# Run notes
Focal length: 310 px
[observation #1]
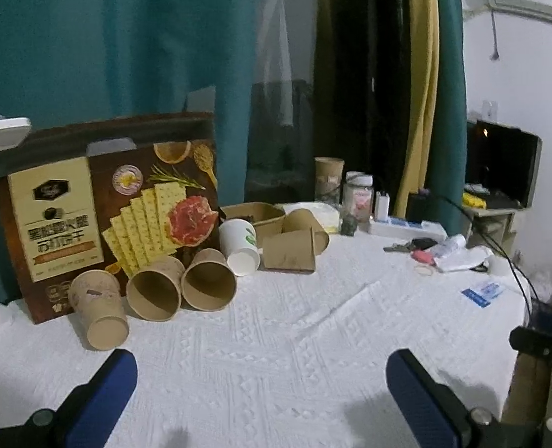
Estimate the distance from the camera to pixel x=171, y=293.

Roughly 0.415 metres

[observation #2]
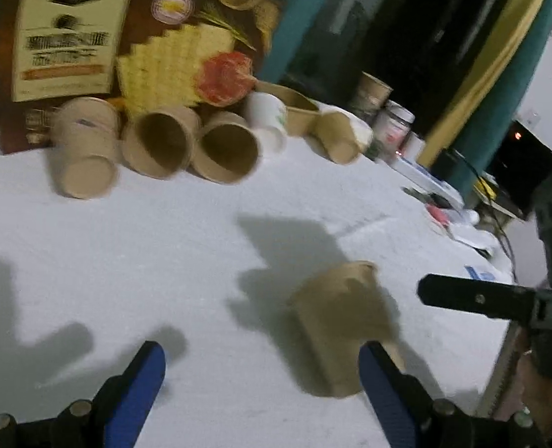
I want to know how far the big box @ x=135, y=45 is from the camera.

Roughly 0.268 metres

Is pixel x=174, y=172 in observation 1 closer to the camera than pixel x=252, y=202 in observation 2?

No

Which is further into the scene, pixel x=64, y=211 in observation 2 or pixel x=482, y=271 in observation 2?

Pixel x=482, y=271 in observation 2

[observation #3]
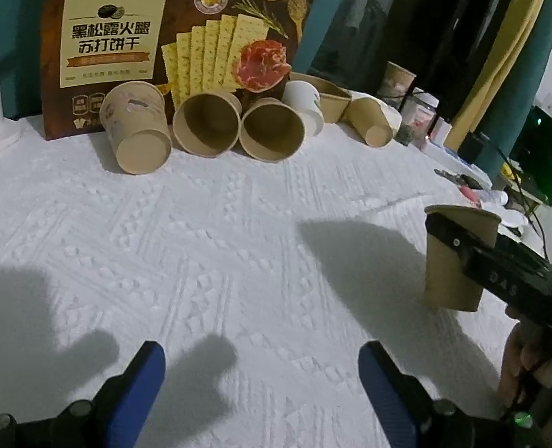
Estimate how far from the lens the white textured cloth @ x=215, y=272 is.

Roughly 0.216 metres

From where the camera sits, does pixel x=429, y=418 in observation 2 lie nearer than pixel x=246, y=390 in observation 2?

Yes

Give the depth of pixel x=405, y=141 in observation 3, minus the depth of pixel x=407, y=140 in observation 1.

-0.459 metres

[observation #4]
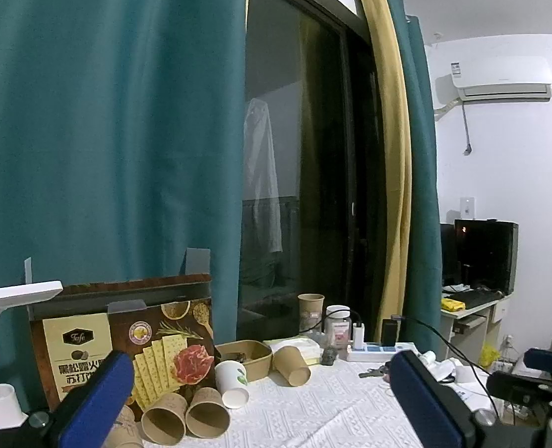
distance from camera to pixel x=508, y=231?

Roughly 1.492 metres

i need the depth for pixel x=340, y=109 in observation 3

Roughly 0.535 metres

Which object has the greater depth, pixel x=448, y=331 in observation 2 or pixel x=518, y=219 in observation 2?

Pixel x=518, y=219 in observation 2

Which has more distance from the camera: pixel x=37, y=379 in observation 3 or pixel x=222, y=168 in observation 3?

Pixel x=222, y=168 in observation 3

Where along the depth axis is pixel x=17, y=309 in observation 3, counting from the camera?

Roughly 0.139 metres

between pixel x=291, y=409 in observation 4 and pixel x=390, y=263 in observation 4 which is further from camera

Pixel x=390, y=263 in observation 4

